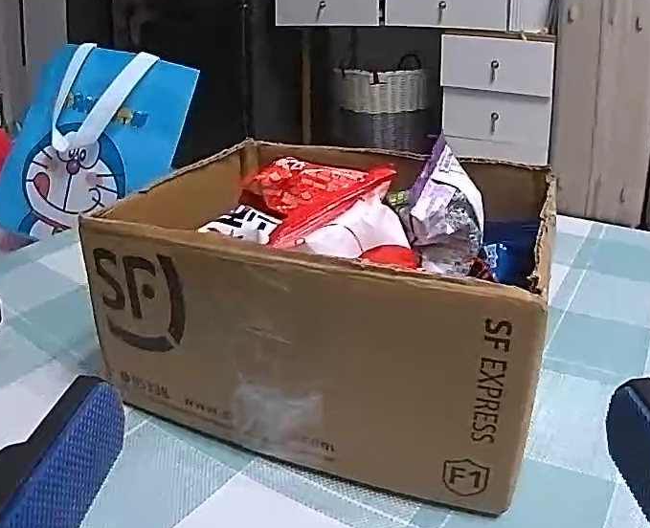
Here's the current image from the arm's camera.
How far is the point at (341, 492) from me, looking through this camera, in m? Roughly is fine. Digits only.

0.26

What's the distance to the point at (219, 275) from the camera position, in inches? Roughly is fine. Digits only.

10

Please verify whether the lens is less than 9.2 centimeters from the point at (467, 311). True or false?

False

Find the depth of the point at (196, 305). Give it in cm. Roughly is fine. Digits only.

26

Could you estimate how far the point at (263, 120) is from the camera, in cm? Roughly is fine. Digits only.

262

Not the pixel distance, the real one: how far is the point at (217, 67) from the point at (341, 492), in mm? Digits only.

2586

